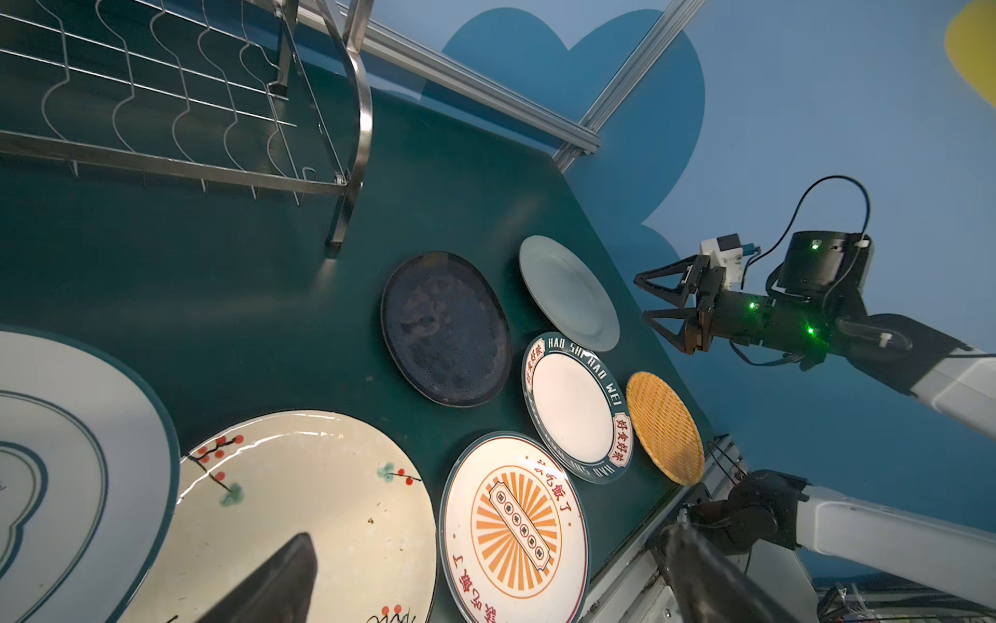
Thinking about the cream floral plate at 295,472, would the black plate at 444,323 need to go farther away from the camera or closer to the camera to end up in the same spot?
closer
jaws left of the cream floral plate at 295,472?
no
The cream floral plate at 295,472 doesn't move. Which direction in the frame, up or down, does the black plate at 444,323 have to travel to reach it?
down
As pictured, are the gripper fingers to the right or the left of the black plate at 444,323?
right
